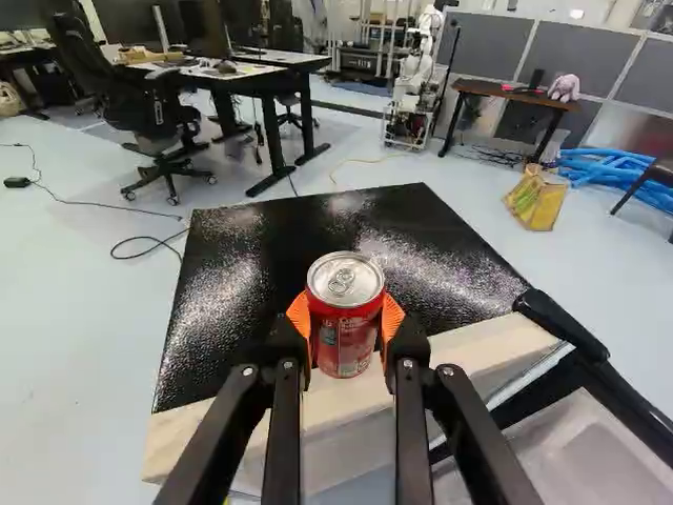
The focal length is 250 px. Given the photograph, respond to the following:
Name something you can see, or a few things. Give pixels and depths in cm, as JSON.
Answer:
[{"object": "upright red can", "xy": [346, 341], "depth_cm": 19.4}]

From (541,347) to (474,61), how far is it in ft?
11.050

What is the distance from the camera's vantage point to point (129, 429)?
85.1 cm

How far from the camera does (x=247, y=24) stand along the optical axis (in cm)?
176.7

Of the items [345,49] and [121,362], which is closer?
[121,362]

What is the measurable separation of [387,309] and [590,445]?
1.079 ft

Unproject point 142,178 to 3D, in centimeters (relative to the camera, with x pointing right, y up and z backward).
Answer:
(-164.8, 68.0, -200.8)

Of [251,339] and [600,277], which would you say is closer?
[251,339]

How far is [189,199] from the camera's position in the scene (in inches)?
74.84

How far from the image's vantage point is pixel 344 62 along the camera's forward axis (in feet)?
15.650

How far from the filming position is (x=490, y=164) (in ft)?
8.702

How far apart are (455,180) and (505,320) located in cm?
236.6

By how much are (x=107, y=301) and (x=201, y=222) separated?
1.248 metres

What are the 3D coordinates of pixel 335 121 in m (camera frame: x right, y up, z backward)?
(-0.143, 1.890, -3.366)

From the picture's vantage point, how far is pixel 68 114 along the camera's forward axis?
3225 millimetres

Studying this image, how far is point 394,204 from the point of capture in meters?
0.489

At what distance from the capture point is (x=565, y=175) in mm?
2516

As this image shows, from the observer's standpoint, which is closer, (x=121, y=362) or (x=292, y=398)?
(x=292, y=398)
